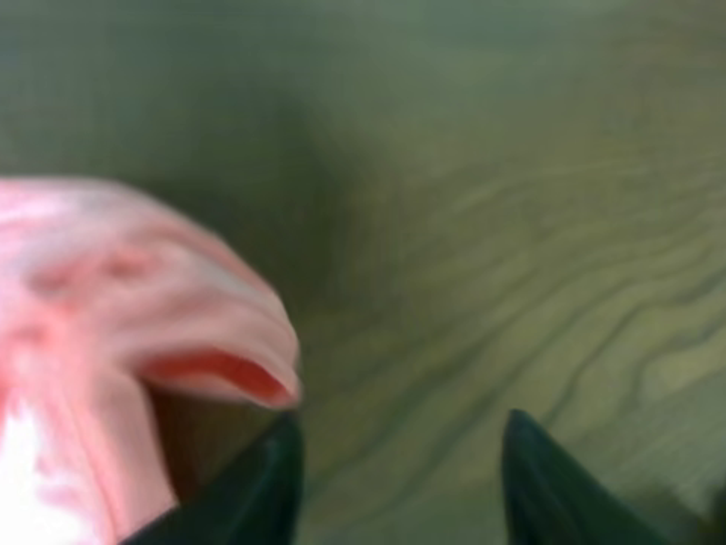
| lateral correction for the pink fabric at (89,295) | Left by 0.087 m |
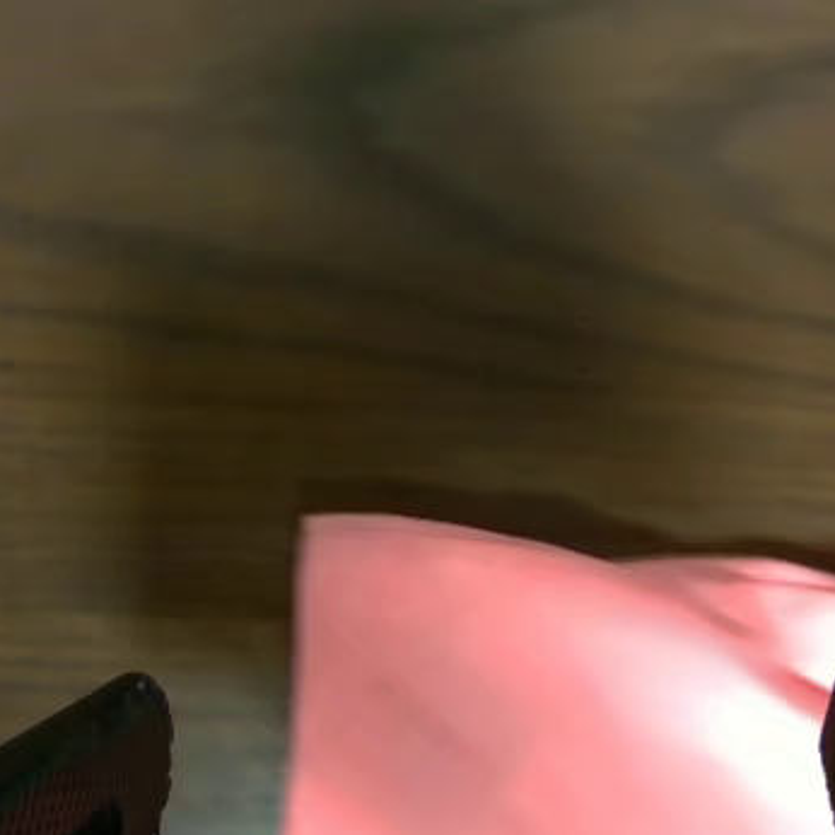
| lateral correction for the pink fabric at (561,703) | Right by 0.017 m |
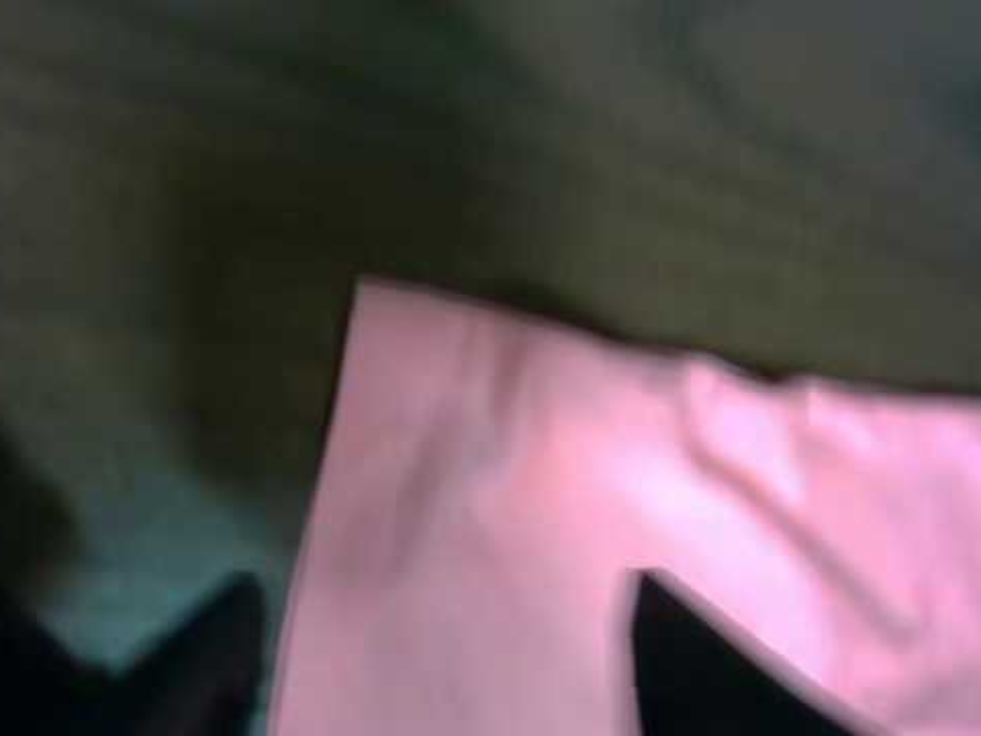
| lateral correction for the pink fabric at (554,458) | Right by 0.034 m |
